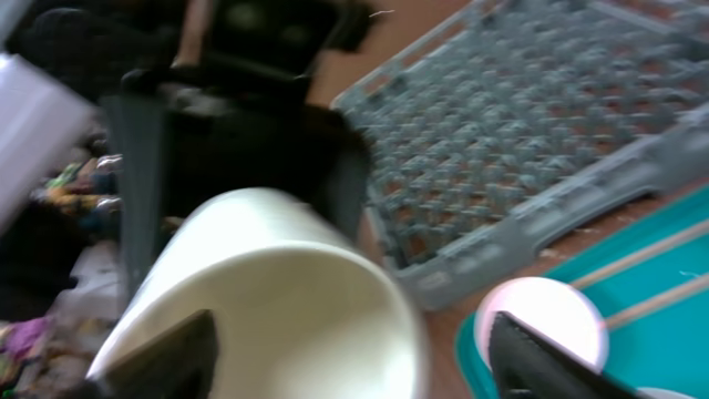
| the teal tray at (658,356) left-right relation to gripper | Right |
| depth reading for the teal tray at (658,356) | 0.350 metres |
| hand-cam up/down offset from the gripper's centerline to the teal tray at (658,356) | Down by 0.215 metres |
